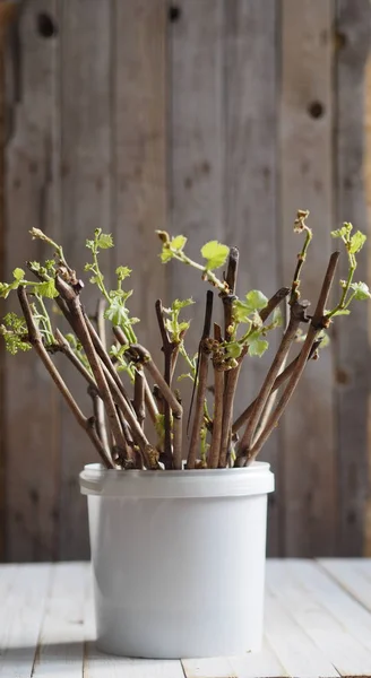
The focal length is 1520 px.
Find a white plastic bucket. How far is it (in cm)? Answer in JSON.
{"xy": [178, 559], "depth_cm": 156.9}
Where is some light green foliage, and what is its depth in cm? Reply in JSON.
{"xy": [115, 294], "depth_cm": 156.0}
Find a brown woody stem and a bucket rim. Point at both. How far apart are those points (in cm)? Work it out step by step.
Brown woody stem: pixel (301, 358), depth ~ 158.8 cm
Bucket rim: pixel (177, 481), depth ~ 156.1 cm
Offset in the image plane ~ 18.1 cm
Depth offset = 158.8 - 156.1 = 2.7 cm
Distance = sqrt(offset in the image plane**2 + depth offset**2) = sqrt(18.1**2 + 2.7**2) = 18.3 cm
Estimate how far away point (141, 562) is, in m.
1.573
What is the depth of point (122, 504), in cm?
158.1
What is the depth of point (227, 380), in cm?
156.9
